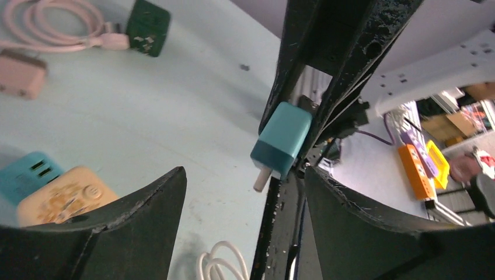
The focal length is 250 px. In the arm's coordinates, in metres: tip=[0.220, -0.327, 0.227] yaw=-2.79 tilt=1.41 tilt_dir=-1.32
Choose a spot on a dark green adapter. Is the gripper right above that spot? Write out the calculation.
Dark green adapter: at (148, 23)
Going straight down, the gripper lands at: (156, 226)
Offset right in the image ≈ -0.071 m
Offset up in the image ≈ 0.271 m
Image right, in the arm's axes = (cos(yaw), sin(yaw)) = (cos(-2.79), sin(-2.79)) = (-0.939, -0.344)
Image up, in the arm's axes = (-sin(yaw), cos(yaw)) = (0.344, -0.939)
Move = offset right × image right + offset up × image up = -0.071 × (-0.939, -0.344) + 0.271 × (0.344, -0.939) = (0.160, -0.230) m
New position = tip + move = (0.220, -0.327) + (0.160, -0.230) = (0.380, -0.557) m
Distance to move = √(0.160² + (-0.230)²) = 0.280 m
Lined up (within 0.02 m)? 0.280 ≥ 0.02, so no
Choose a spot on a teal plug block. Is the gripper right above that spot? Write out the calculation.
Teal plug block: at (277, 147)
Going straight down, the gripper lands at: (156, 226)
Offset right in the image ≈ 0.016 m
Offset up in the image ≈ 0.015 m
Image right, in the arm's axes = (cos(yaw), sin(yaw)) = (cos(-2.79), sin(-2.79)) = (-0.939, -0.344)
Image up, in the arm's axes = (-sin(yaw), cos(yaw)) = (0.344, -0.939)
Move = offset right × image right + offset up × image up = 0.016 × (-0.939, -0.344) + 0.015 × (0.344, -0.939) = (-0.010, -0.020) m
New position = tip + move = (0.220, -0.327) + (-0.010, -0.020) = (0.210, -0.347) m
Distance to move = √((-0.010)² + (-0.020)²) = 0.022 m
Lined up (within 0.02 m)? 0.022 ≥ 0.02, so no
